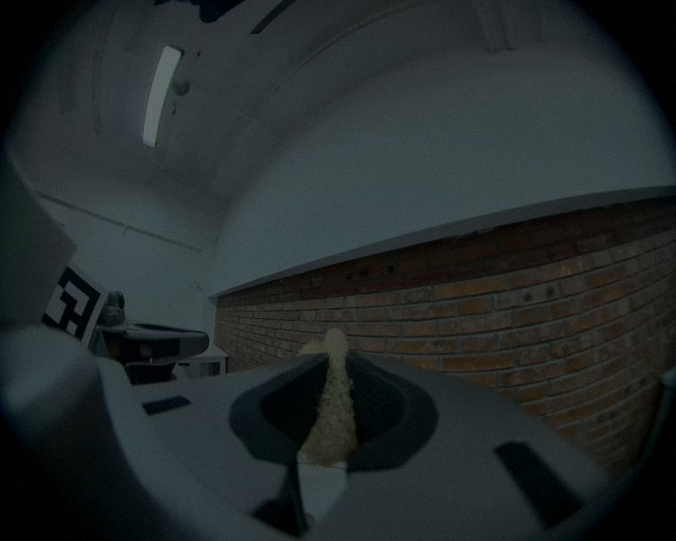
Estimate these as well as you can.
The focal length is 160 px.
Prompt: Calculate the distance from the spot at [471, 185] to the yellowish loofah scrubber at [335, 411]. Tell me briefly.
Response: roughly 578 mm

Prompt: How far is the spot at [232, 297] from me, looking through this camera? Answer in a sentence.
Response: It's about 1539 mm away.

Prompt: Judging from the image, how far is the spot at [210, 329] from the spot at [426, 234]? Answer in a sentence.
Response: I'd say 2649 mm.

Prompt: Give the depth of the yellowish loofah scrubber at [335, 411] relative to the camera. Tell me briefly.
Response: 87 mm or so.

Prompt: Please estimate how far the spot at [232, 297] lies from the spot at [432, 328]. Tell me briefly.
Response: approx 1813 mm

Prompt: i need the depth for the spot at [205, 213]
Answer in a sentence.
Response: It's about 2084 mm away.

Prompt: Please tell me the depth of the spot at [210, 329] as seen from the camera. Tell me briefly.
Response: About 1824 mm.

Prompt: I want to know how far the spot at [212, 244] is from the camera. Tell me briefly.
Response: Around 2133 mm.

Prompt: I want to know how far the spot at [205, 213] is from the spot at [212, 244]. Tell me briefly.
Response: Just about 553 mm.

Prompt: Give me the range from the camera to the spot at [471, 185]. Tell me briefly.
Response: Around 348 mm.

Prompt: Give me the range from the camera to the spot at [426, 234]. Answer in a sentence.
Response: I'd estimate 443 mm.

